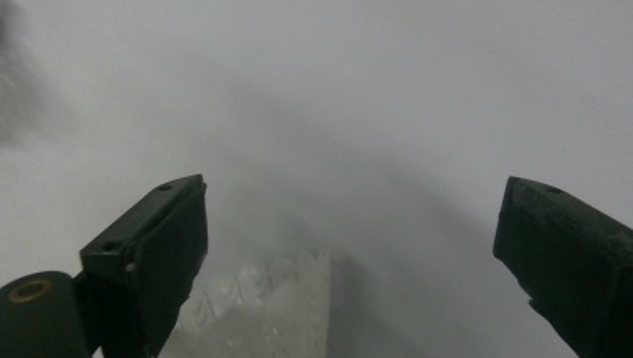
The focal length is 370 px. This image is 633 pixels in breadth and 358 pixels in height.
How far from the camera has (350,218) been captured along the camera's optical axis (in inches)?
6.12

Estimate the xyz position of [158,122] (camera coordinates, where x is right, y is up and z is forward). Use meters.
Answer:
(-0.070, 0.025, 0.160)

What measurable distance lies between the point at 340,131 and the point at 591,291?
11.9 cm

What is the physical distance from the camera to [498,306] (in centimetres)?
14.9

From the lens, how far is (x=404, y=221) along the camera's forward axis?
0.157 metres

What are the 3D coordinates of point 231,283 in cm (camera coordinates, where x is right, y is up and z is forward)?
(-3.0, -3.8, 13.1)

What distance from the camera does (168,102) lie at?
164 millimetres

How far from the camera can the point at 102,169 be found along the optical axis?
0.150m

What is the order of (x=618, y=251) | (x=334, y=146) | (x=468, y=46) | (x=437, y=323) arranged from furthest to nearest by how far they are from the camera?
(x=468, y=46) > (x=334, y=146) > (x=437, y=323) > (x=618, y=251)

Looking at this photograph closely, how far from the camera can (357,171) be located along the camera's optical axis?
16.3cm

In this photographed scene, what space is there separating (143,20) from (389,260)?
0.536ft

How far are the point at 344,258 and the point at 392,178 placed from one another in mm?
43

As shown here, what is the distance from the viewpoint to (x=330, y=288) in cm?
14.4

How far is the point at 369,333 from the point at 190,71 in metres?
0.140

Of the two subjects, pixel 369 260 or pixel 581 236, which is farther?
pixel 369 260

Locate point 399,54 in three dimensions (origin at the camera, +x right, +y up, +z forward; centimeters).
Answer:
(4.3, 6.5, 18.8)

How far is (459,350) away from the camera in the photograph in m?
0.141

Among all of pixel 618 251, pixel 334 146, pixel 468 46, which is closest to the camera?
pixel 618 251

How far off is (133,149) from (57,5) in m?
0.090

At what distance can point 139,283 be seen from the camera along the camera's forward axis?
63 mm

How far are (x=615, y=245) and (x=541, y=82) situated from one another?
15.8 centimetres

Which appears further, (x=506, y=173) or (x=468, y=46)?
(x=468, y=46)

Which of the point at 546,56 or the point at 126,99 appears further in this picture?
the point at 546,56
